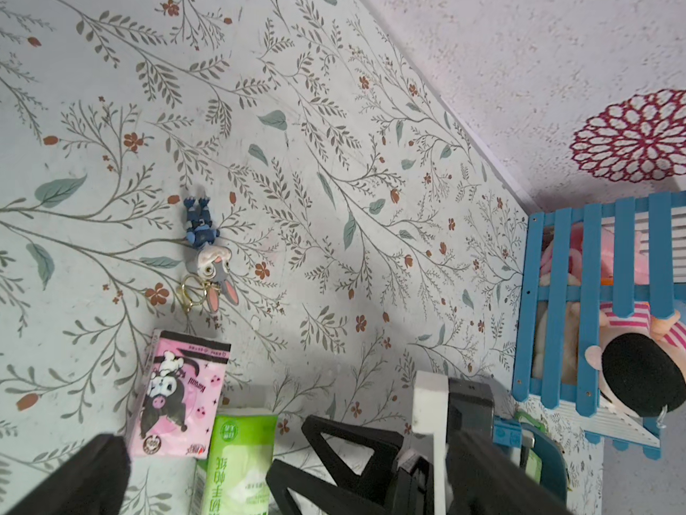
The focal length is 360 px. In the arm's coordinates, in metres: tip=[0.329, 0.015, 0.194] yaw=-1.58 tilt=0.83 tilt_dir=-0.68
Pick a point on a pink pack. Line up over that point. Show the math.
Pink pack: at (181, 392)
Where the gripper would land: (152, 365)
Gap right in the picture ~ 0.019 m
Gap up in the picture ~ -0.017 m
Picture right, in the arm's axes = (cos(yaw), sin(yaw)) = (cos(-1.58), sin(-1.58)) = (-0.009, -1.000)
Picture up, in the arm's axes = (-sin(yaw), cos(yaw)) = (1.000, -0.009)
Move = gap right * picture right + gap up * picture up = 0.019 * (-0.009, -1.000) + (-0.017) * (1.000, -0.009) = (-0.017, -0.019) m
Goal = tip + move = (0.329, 0.015) + (-0.017, -0.019) = (0.312, -0.004) m
Distance to move = sqrt((-0.017)**2 + (-0.019)**2) = 0.025 m
Already lined up (within 0.02 m)? 0.025 >= 0.02, so no
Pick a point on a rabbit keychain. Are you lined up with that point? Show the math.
Rabbit keychain: at (207, 254)
Where the gripper would land: (152, 365)
Gap right in the picture ~ 0.033 m
Gap up in the picture ~ 0.071 m
Picture right, in the arm's axes = (cos(yaw), sin(yaw)) = (cos(-1.58), sin(-1.58)) = (-0.009, -1.000)
Picture up, in the arm's axes = (-sin(yaw), cos(yaw)) = (1.000, -0.009)
Move = gap right * picture right + gap up * picture up = 0.033 * (-0.009, -1.000) + 0.071 * (1.000, -0.009) = (0.071, -0.034) m
Goal = tip + move = (0.329, 0.015) + (0.071, -0.034) = (0.400, -0.019) m
Distance to move = sqrt(0.071**2 + (-0.034)**2) = 0.079 m
Lined up (within 0.02 m)? 0.079 >= 0.02, so no
